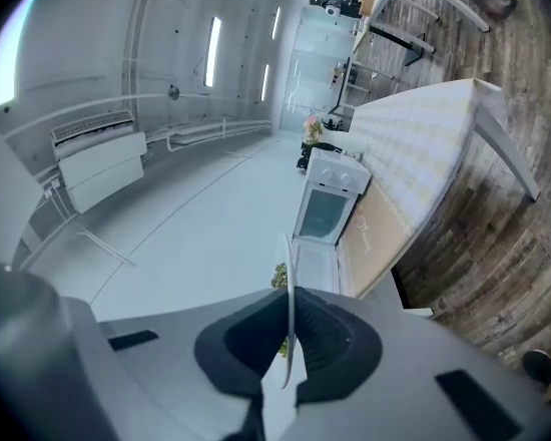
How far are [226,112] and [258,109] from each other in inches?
56.54

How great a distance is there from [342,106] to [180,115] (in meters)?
3.013

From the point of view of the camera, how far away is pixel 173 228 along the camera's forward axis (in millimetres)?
1178

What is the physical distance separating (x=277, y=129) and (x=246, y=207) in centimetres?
481.0

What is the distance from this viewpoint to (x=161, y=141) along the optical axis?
1785 millimetres

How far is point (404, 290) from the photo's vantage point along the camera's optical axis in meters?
0.900

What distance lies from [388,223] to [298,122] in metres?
5.677

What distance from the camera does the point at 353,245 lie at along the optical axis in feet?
1.912

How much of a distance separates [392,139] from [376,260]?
1.342ft

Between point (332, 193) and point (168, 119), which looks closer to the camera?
point (332, 193)

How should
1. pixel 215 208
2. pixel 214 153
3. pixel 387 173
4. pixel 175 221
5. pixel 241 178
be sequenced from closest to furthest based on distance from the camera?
pixel 387 173 < pixel 175 221 < pixel 215 208 < pixel 241 178 < pixel 214 153

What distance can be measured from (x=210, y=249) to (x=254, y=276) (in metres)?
0.389

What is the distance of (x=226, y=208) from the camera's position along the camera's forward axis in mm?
1476

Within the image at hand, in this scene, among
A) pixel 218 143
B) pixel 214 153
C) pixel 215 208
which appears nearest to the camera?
pixel 215 208

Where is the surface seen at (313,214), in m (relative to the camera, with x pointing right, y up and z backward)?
(0.182, 0.026, -0.717)

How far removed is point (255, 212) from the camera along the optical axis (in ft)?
4.860

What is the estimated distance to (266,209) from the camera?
1.547m

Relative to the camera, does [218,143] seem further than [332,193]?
Yes

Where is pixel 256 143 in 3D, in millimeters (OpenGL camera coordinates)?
(-544, 2118, -3927)

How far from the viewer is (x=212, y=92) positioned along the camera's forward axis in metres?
2.898

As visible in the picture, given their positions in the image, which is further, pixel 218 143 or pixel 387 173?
pixel 218 143

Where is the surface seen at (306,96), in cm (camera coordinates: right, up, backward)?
(94.2, 418.5, -415.4)

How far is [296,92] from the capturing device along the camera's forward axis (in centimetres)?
411.4
